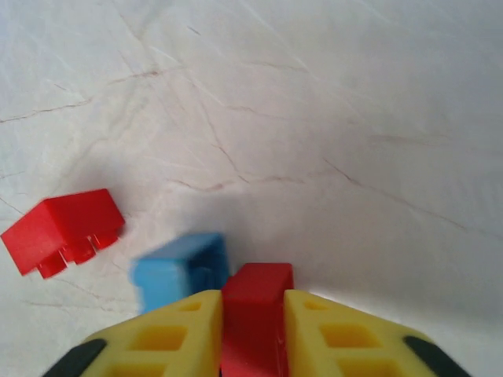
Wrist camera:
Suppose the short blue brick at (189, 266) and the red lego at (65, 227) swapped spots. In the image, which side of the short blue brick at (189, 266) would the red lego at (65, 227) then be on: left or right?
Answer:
Right.
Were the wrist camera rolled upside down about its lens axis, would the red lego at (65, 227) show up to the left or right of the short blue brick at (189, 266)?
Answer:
Right.
